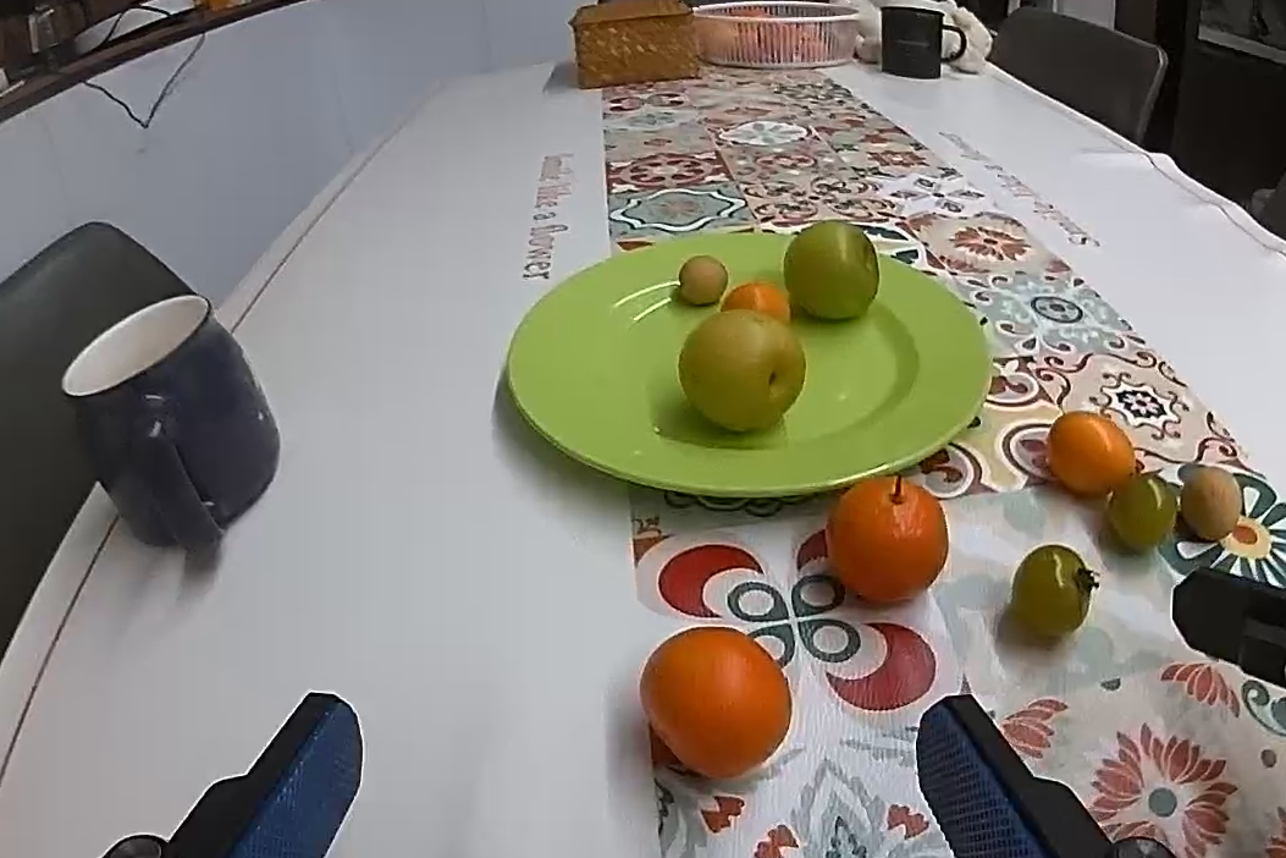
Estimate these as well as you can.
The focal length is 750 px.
1. From this vantage point, how far off is the wicker box near column 630, row 38?
(a) 1.77m
(b) 0.84m
(c) 0.40m
(d) 3.70m
b
2. What's the z-distance of the green apple near column 745, row 358 from the camera?
(a) 0.28m
(b) 0.55m
a
3. How wide must the gripper open to fit around the green apple near column 745, row 358?
(a) 0.19m
(b) 0.05m
(c) 0.02m
(d) 0.10m
b
4. Could you work out the distance between the green apple near column 745, row 358 and the wicker box near column 630, row 38?
(a) 0.78m
(b) 0.44m
(c) 1.40m
(d) 2.50m
a
5. Can you tell how far the black mug near column 175, row 424 is from the camera?
(a) 0.27m
(b) 0.51m
(c) 0.14m
a
